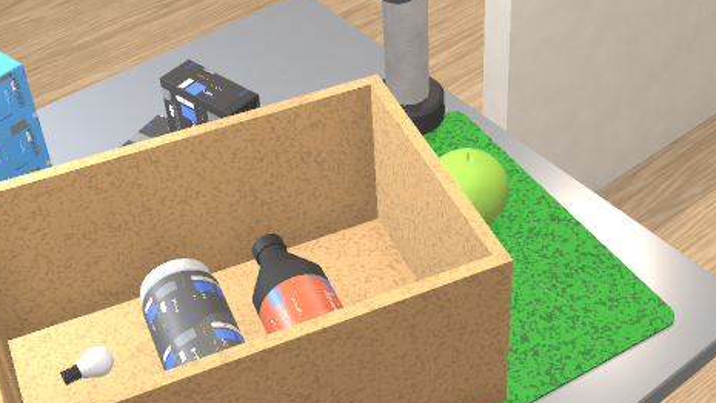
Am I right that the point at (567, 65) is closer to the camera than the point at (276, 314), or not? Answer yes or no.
No.
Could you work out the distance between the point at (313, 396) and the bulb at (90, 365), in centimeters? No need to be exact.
The distance of the point at (313, 396) from the bulb at (90, 365) is about 23 centimetres.
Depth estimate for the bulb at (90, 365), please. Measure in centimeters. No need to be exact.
Along the camera's viewing axis, the bulb at (90, 365) is 102 centimetres out.
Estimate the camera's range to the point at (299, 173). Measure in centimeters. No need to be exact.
The estimated depth of the point at (299, 173) from the camera is 108 centimetres.
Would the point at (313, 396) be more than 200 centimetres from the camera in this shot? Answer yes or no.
No.
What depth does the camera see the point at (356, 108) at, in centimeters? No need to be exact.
Looking through the camera, the point at (356, 108) is about 106 centimetres away.
